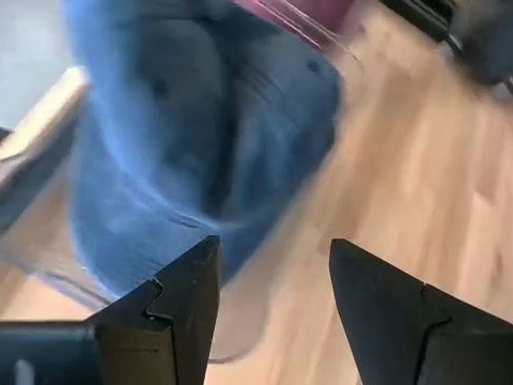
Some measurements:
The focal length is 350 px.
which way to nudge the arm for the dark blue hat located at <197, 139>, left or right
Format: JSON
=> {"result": "left"}
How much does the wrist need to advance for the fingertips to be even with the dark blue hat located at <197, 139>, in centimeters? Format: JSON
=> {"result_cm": 9.2}
